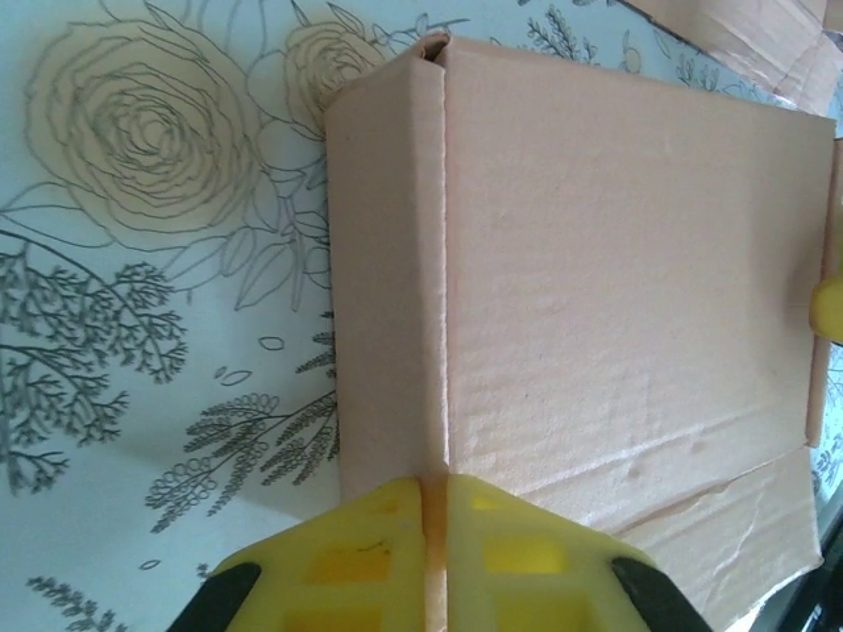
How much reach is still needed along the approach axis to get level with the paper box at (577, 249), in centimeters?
3.9 centimeters or so.

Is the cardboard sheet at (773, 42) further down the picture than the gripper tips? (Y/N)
N.

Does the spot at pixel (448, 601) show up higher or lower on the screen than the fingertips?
In the picture, the spot at pixel (448, 601) appears lower than the fingertips.

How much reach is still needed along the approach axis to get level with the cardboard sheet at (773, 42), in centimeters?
20.0 centimeters or so.

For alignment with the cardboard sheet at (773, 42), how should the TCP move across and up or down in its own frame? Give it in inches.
The alignment correction needed for the cardboard sheet at (773, 42) in the gripper's frame is 6.3 inches right and 3.3 inches up.

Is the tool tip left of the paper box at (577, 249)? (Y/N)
Y

